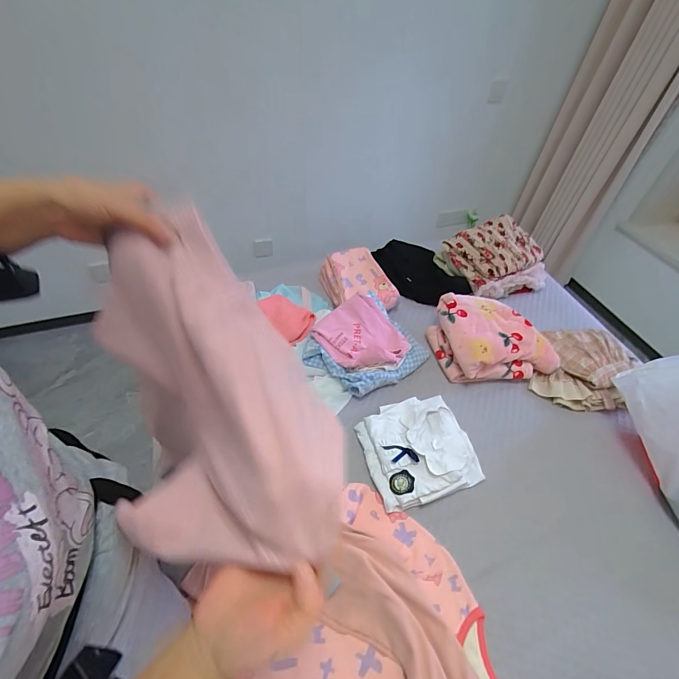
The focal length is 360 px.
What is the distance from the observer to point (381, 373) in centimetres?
96.8

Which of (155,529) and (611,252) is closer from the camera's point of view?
(155,529)

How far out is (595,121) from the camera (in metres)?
1.751

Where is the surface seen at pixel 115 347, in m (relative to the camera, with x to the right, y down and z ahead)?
(-0.250, 0.009, 0.424)

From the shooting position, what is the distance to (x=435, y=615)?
2.214ft

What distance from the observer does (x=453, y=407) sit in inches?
38.76

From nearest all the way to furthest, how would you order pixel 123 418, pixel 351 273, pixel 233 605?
pixel 233 605, pixel 351 273, pixel 123 418

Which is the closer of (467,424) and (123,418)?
(467,424)

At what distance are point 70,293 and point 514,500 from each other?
183.9 cm

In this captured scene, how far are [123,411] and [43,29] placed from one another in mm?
1236

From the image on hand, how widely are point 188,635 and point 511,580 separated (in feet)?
2.350

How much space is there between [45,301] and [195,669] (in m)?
1.863

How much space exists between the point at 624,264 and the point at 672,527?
1419mm

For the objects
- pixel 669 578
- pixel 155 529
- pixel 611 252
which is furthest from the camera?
pixel 611 252

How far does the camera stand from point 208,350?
0.309 m

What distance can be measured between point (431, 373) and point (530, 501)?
397 millimetres

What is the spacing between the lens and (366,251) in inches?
47.29

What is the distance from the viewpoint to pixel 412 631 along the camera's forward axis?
2.068ft

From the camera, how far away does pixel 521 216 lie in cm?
222.4

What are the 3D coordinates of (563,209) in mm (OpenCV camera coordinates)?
(1278, -744, 1977)

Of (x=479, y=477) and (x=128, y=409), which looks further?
(x=128, y=409)

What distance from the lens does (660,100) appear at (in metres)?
1.456

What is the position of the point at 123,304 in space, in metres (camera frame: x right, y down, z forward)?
(-0.231, -0.039, 0.406)
